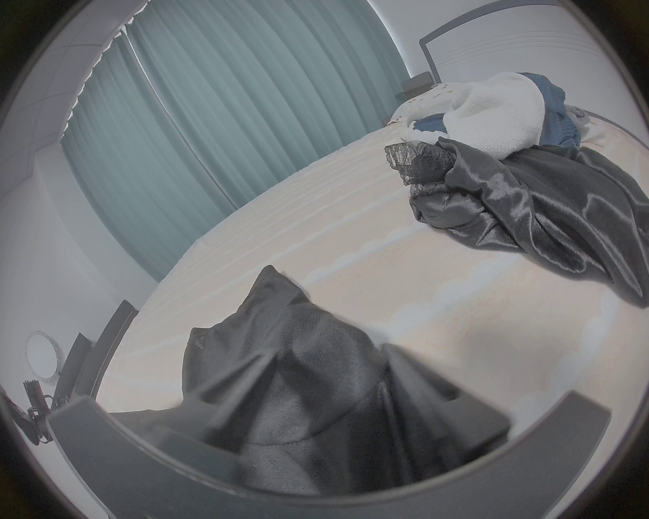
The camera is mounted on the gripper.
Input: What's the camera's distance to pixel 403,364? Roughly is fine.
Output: Roughly 8 cm
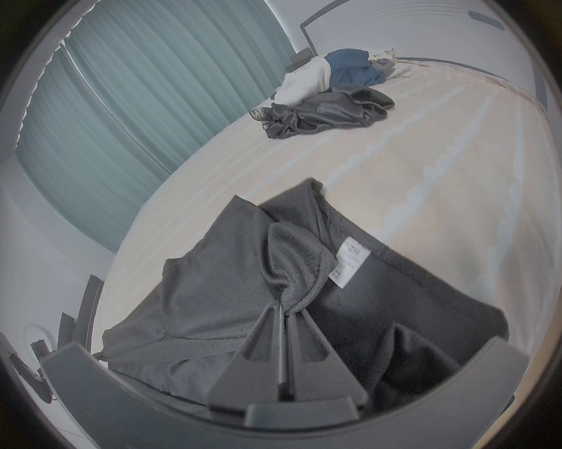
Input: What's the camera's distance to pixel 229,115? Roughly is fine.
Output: Roughly 118 cm
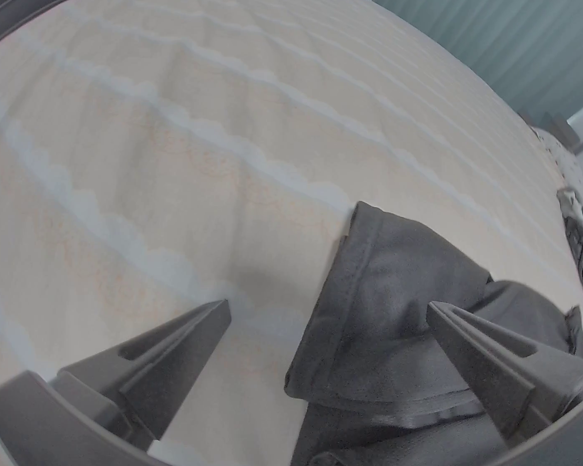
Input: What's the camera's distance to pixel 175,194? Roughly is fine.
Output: Roughly 10 cm
